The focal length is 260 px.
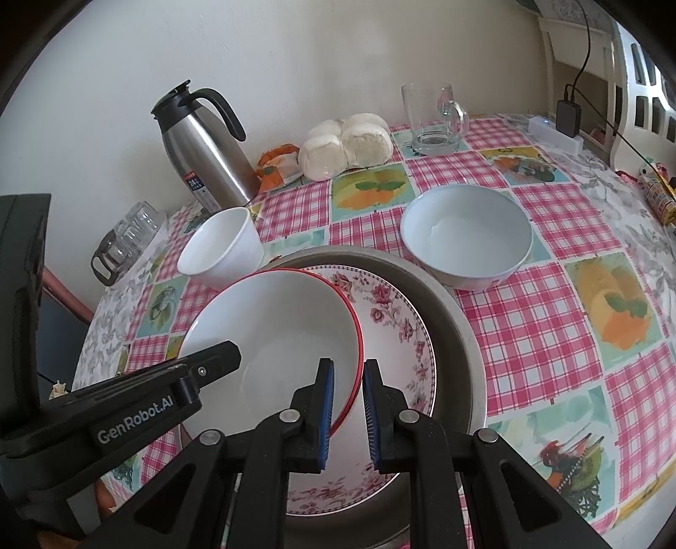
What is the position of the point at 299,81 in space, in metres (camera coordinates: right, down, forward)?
(-0.091, -0.457, 0.402)

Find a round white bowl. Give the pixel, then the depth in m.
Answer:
(465,237), 0.215 m

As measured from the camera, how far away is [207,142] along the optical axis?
0.34 m

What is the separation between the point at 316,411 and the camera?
0.08m

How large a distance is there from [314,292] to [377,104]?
524 millimetres

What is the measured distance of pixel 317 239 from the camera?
31.7 centimetres

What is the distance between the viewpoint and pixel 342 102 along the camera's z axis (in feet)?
1.47

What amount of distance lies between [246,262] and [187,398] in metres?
0.24

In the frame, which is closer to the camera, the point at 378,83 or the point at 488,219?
the point at 488,219

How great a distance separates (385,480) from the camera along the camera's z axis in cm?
10.7

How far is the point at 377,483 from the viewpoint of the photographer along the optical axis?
0.361ft

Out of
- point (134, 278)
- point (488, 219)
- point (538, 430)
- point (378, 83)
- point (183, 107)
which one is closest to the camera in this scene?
point (538, 430)

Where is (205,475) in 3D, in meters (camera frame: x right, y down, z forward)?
(-0.036, 0.047, 0.050)

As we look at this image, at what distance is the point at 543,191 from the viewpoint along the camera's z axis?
24.4cm

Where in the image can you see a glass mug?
[433,118]

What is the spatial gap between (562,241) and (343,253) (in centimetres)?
24.1

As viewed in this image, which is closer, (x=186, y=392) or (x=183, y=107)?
(x=186, y=392)

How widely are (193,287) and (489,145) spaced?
0.53m

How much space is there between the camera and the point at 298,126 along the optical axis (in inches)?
19.34
